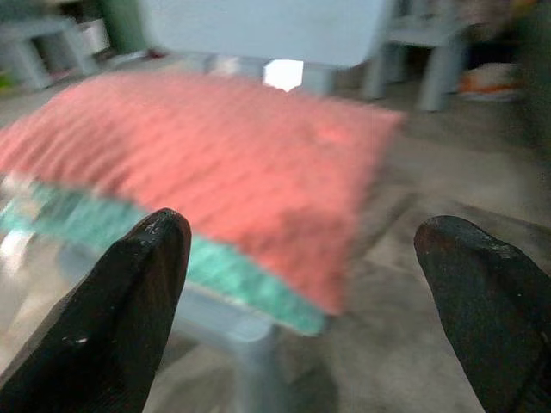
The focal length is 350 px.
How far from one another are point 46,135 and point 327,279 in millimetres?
325

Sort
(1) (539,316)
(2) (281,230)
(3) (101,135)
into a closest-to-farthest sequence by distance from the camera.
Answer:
(1) (539,316)
(2) (281,230)
(3) (101,135)

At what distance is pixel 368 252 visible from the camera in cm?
84.6

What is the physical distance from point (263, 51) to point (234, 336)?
1.176 ft

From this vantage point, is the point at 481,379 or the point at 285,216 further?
the point at 285,216

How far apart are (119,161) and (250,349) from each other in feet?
0.74

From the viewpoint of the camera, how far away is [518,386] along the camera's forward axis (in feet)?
0.21

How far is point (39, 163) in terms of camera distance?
1.178 feet

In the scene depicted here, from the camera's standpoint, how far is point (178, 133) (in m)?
0.33

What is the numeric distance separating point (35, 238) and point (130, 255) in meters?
0.42

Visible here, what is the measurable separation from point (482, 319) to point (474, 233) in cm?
2.0

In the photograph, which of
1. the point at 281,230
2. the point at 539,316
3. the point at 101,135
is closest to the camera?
the point at 539,316

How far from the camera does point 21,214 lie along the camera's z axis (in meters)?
0.39

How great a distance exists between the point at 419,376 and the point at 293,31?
0.58 meters

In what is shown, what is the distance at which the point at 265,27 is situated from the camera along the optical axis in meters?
0.45

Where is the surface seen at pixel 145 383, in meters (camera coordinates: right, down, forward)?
(-0.026, 0.036, 0.070)

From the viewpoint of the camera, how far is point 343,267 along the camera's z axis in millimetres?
285

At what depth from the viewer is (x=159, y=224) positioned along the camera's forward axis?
0.276 ft

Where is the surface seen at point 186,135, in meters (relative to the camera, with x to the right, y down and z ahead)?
(-0.085, -0.064, 0.330)

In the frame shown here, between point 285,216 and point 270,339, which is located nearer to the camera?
point 285,216

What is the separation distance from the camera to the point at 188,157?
31.2cm

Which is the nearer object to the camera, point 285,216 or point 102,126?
point 285,216

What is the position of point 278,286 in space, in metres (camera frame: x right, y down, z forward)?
(0.002, 0.076, 0.323)
